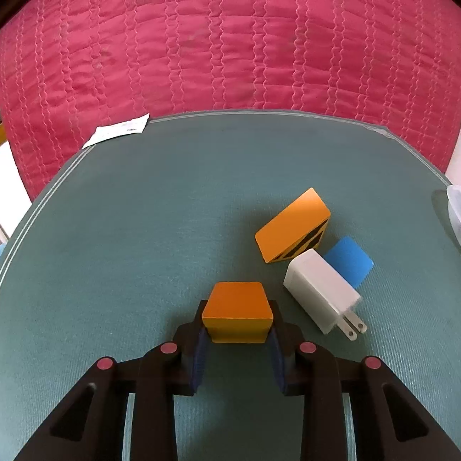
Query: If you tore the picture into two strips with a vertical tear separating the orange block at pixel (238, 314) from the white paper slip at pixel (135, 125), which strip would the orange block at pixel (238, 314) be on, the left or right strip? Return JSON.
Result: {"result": "right"}
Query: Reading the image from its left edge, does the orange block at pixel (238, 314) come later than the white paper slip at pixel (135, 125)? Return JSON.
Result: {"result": "yes"}
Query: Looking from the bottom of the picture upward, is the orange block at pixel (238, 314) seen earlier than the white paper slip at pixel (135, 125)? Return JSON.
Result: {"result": "yes"}
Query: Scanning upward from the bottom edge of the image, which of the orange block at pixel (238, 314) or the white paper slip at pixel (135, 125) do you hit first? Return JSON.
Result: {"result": "the orange block"}
